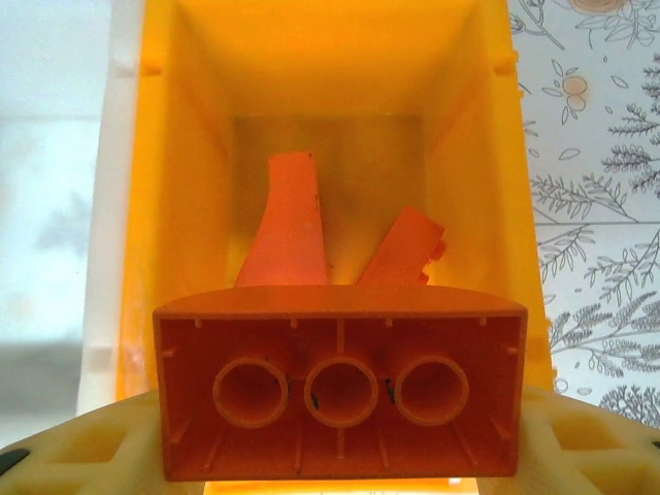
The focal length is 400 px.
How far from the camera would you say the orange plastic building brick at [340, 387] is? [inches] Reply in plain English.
The range from the camera to the orange plastic building brick at [340, 387] is 3.1 inches.
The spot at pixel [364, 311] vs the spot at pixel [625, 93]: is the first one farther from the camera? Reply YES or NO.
NO
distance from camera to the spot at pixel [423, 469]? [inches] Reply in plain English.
The range from the camera to the spot at pixel [423, 469] is 2.8 inches.
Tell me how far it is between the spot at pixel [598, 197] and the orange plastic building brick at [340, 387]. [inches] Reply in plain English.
The estimated distance from the orange plastic building brick at [340, 387] to the spot at pixel [598, 197] is 7.4 inches.
